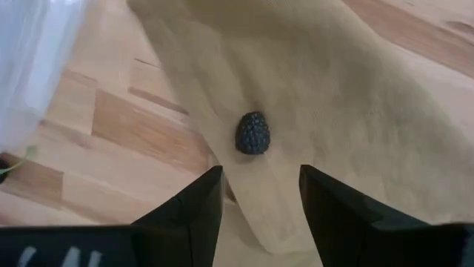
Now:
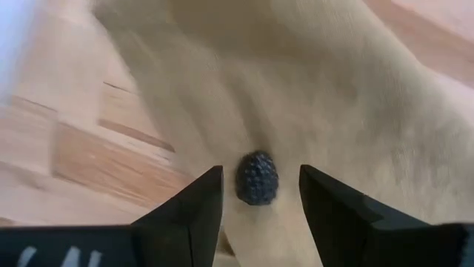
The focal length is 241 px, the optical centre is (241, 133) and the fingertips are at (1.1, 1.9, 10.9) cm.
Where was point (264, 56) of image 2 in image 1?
[257, 36]
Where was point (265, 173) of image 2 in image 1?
[258, 128]
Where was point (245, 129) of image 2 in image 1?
[242, 93]
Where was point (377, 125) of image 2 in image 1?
[349, 92]
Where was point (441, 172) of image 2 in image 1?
[405, 131]
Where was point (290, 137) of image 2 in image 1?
[279, 100]
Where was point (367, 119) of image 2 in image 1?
[341, 87]
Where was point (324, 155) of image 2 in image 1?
[308, 116]
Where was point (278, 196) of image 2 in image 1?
[270, 148]
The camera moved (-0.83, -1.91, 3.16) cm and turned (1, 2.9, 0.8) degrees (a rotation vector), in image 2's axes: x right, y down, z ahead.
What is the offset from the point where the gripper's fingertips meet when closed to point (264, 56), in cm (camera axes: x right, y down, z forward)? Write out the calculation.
Same point in image 1: (257, 36)
Lens distortion: small
Without the rotation = (257, 36) rotated by (-1, -2.9, -0.8) degrees = (243, 41)
Disparity in x = 243 - 264 = -21 px
Pixels from centre = 243 - 241 = 2 px
Depth = (focal length · move right - pixels from centre · move ahead) / disparity = (241 · (-0.83) - 2 · 3.16) / (-21) = (-200.03 - 6.32) / (-21) = -206.35 / (-21) = 9.8 cm
Right of the camera = (x - centre x) · depth / focal length = (264 - 241) · 9.8 / 241 = 0.9 cm
Down from the camera = (y - centre y) · depth / focal length = (56 - 133) · 9.8 / 241 = -3.1 cm
From the fingertips = (right, down, depth) - fingertips = (0.9, -3.1, 9.8) - (1.1, 1.9, 10.9) = (-0.2, -5.0, -1.1) cm
Would closing now pinch that exact spot? no
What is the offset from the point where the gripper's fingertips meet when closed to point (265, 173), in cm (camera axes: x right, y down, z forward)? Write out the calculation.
Same point in image 1: (258, 128)
Lens distortion: small
Without the rotation = (258, 128) rotated by (-1, -2.9, -0.8) degrees = (246, 132)
Disparity in y = 132 - 173 = -41 px
Pixels from centre = 132 - 133 = -1 px
Depth = (focal length · move down - pixels from centre · move ahead) / disparity = (241 · (-1.91) - (-1) · 3.16) / (-41) = (-460.31 - (-3.16)) / (-41) = -457.15 / (-41) = 11.1 cm
Right of the camera = (x - centre x) · depth / focal length = (265 - 241) · 11.1 / 241 = 1.1 cm
Down from the camera = (y - centre y) · depth / focal length = (173 - 133) · 11.1 / 241 = 1.8 cm
From the fingertips = (right, down, depth) - fingertips = (1.1, 1.8, 11.1) - (1.1, 1.9, 10.9) = (0.0, -0.1, 0.2) cm
Would closing now pinch that exact spot? yes
